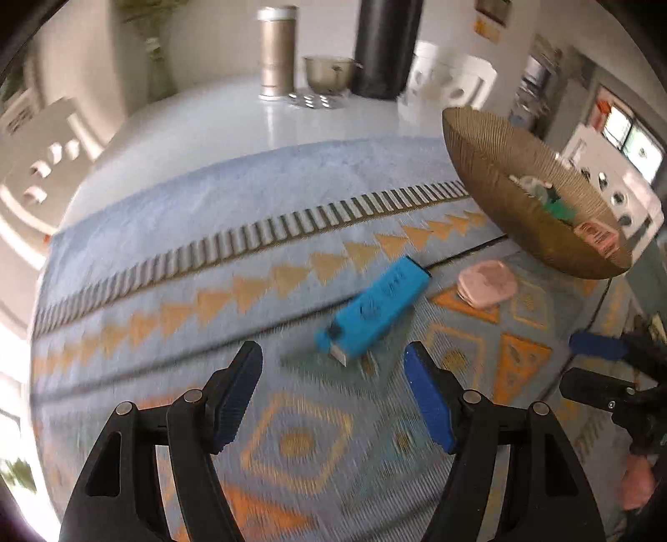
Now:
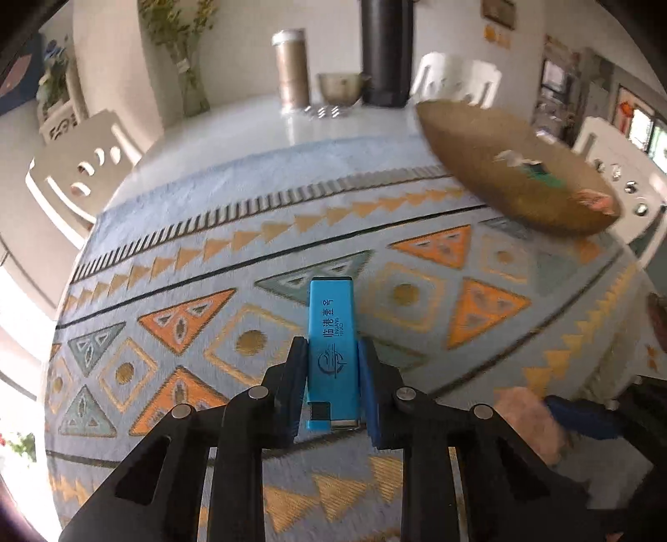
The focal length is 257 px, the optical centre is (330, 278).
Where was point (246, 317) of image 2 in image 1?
[284, 414]
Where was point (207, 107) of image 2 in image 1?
[174, 90]
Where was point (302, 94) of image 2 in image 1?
[287, 79]
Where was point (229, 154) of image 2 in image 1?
[207, 154]
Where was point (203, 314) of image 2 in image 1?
hidden
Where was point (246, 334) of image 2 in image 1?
[289, 435]
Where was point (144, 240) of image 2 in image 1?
[113, 282]
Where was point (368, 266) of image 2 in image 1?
[412, 329]
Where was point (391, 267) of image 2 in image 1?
[435, 330]
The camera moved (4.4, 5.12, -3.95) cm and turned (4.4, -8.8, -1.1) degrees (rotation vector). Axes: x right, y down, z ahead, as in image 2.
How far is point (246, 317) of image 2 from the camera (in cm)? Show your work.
Same point in image 1: (284, 414)
Lens distortion: too large to triangulate
Depth: about 15.1 cm
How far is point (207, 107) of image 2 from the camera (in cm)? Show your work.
Same point in image 1: (174, 90)
Lens distortion: too large to triangulate
Depth: about 63.5 cm
